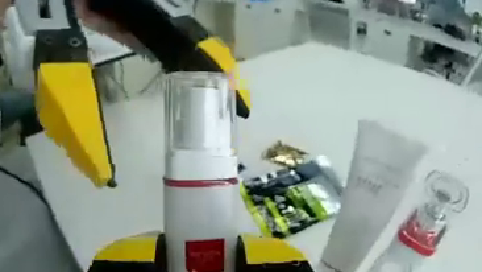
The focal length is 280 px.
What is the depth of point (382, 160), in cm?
17.2
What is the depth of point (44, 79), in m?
0.093
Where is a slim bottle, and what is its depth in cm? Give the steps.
Pixel: (200, 157)
Opposite edges: (165, 208), (236, 208)
Apparent size = 236 - 165 = 71 px
Actual size ≈ 2.6 cm
Distance from the camera = focal length * actual size / apparent size = 280 * 2.6 / 71 = 10.3 cm
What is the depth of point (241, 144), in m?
0.495
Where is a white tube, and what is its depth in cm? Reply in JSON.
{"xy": [385, 160], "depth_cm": 17.0}
